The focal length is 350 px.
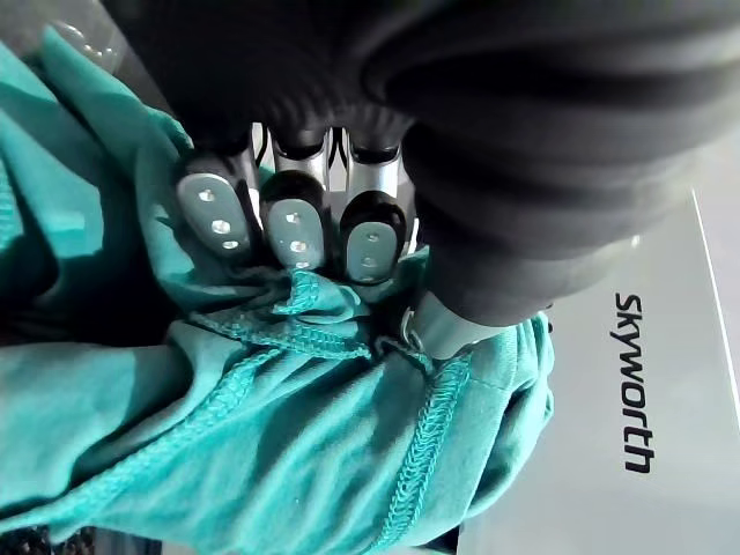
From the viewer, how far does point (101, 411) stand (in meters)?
0.078

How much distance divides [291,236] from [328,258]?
0.013 m

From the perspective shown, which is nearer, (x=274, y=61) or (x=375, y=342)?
(x=274, y=61)

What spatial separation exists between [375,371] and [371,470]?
0.086 feet

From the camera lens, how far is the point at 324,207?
0.093 meters

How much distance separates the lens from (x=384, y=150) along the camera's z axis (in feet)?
0.291

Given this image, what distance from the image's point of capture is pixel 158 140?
10.0 cm

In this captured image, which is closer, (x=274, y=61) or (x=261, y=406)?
(x=274, y=61)

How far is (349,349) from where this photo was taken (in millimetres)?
99

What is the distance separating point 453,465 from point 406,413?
0.065ft

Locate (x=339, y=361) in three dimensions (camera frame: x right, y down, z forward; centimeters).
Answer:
(-1.1, 2.0, 9.8)

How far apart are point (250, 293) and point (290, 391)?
2.9 cm

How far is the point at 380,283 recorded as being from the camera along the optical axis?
0.342 ft

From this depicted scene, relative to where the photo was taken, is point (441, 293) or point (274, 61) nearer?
point (274, 61)

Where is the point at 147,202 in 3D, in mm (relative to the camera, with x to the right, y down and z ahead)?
(-62, -23, 94)

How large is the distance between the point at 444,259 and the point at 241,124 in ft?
0.181

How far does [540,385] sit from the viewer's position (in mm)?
113

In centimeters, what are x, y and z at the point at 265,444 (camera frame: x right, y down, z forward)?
(-3.0, 4.1, 9.2)

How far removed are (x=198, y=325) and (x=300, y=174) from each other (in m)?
0.048

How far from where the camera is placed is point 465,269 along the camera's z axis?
0.076m

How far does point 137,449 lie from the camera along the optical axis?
79mm
